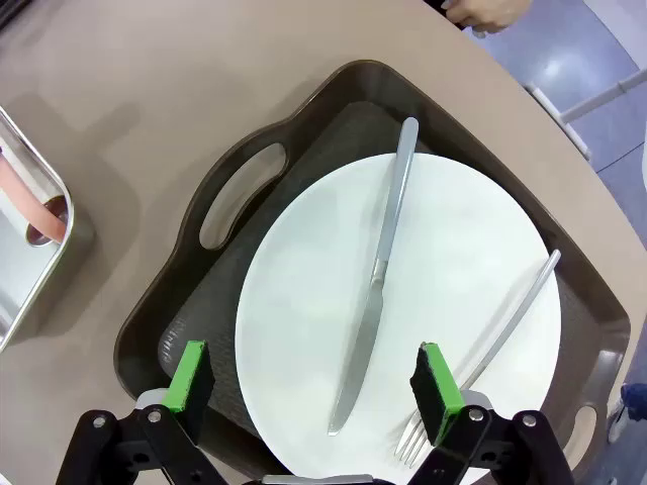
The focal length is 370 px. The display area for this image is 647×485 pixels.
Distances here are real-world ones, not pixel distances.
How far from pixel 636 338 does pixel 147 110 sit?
22.26 inches

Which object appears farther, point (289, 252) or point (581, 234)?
point (581, 234)

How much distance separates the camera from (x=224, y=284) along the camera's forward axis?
0.24 m

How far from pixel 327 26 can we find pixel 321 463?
1.128ft

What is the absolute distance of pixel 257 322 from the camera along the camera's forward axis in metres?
0.22

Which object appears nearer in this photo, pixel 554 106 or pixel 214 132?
pixel 214 132

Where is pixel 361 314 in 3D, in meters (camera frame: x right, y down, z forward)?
(0.024, 0.043, 0.238)

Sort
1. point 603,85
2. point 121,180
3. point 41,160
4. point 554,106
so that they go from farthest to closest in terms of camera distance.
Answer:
point 603,85
point 554,106
point 121,180
point 41,160

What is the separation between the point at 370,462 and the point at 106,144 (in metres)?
0.30

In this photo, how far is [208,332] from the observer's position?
0.23 meters

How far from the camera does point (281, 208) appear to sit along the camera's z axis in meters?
0.25

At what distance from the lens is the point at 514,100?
1.036 ft

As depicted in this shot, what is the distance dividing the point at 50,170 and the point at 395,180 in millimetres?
222

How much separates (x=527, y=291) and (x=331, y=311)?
0.532ft

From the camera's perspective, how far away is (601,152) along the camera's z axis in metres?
1.33

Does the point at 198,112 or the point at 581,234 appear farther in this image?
the point at 581,234

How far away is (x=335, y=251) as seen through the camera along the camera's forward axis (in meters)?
0.23

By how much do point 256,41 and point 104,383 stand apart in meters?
0.29

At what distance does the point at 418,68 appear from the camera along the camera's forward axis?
0.29 metres

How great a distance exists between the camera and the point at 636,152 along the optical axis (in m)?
1.43

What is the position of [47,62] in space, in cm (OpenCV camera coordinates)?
(-24.4, -16.4, 22.3)

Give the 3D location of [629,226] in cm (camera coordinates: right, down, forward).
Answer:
(37.5, -2.7, 34.0)

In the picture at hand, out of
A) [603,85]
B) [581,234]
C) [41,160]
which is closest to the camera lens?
[41,160]
